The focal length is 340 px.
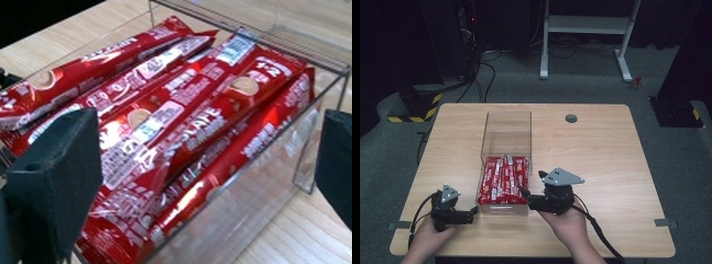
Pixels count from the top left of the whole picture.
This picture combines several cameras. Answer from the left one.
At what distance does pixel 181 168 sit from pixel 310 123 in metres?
0.08

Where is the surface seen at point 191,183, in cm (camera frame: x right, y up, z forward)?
(0.7, -2.2, 14.9)

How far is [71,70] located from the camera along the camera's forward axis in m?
0.20

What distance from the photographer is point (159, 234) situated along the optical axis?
133 millimetres

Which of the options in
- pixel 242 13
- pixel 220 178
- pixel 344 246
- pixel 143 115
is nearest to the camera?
pixel 220 178

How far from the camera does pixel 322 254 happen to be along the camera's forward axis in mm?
217

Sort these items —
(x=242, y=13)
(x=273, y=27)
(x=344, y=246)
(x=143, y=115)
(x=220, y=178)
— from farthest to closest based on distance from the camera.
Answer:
(x=273, y=27) → (x=242, y=13) → (x=344, y=246) → (x=143, y=115) → (x=220, y=178)

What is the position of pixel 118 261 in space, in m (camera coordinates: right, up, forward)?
(-0.021, -0.047, 0.126)

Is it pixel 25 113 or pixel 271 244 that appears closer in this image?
pixel 25 113

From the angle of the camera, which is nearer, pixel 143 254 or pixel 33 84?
pixel 143 254

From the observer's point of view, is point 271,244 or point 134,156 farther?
point 271,244

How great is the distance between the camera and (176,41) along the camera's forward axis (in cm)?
22.9

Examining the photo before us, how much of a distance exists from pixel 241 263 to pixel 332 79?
125 mm

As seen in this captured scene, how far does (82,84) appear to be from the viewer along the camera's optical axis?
0.651ft

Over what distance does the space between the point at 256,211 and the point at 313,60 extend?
9.0 centimetres

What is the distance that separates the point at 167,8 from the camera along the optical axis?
9.48 inches

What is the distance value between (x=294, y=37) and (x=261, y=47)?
0.20 metres

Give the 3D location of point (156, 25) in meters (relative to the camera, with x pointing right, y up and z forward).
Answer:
(-0.014, 0.075, 0.240)

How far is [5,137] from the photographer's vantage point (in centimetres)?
18.9

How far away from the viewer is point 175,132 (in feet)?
0.53

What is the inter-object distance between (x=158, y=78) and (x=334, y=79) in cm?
9.9

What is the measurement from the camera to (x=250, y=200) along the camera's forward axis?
0.583 feet

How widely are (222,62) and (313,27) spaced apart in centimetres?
23.0
